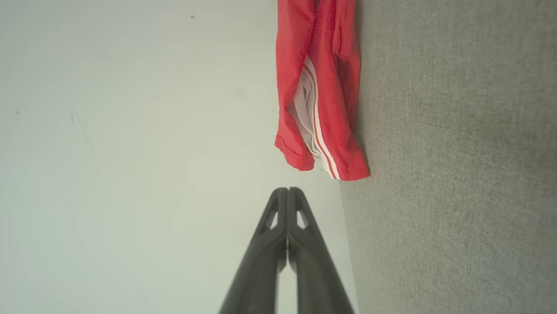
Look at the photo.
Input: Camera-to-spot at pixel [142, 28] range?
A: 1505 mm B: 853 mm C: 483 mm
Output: C
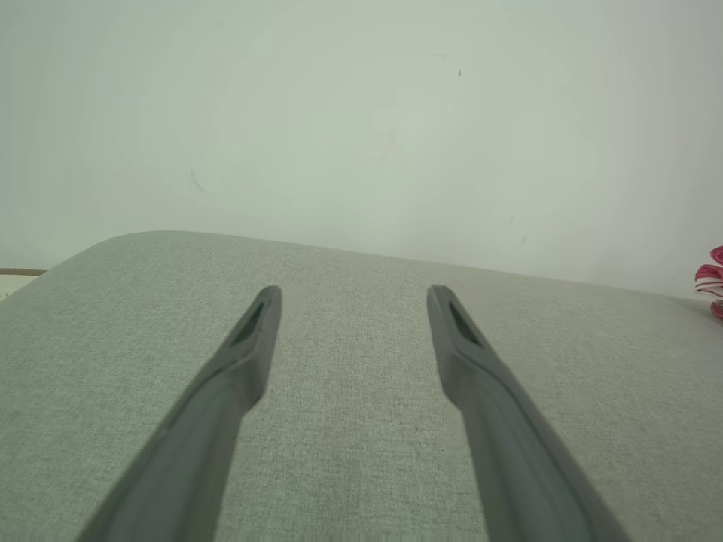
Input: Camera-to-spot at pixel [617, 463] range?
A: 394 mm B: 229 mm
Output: B
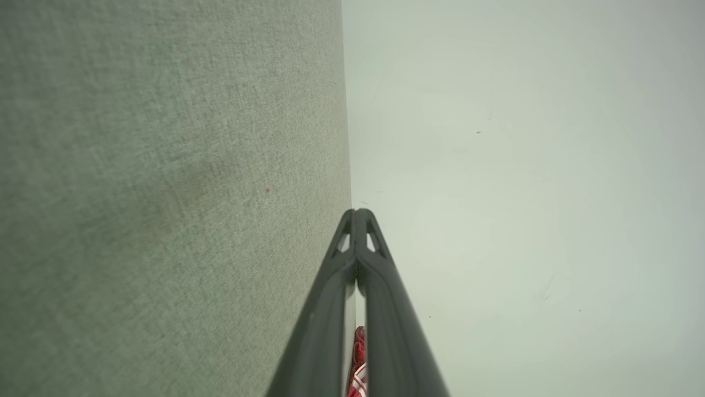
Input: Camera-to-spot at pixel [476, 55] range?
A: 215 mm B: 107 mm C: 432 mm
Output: C
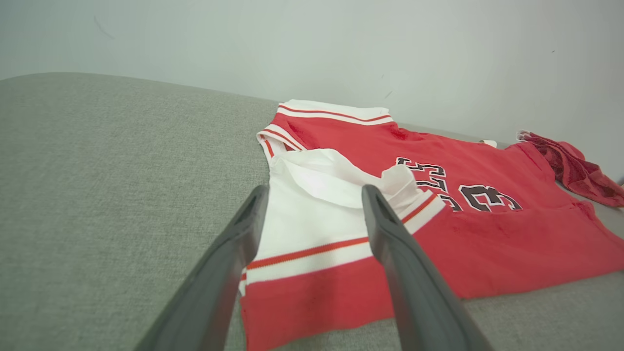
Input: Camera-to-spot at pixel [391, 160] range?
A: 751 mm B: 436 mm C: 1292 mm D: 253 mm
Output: D
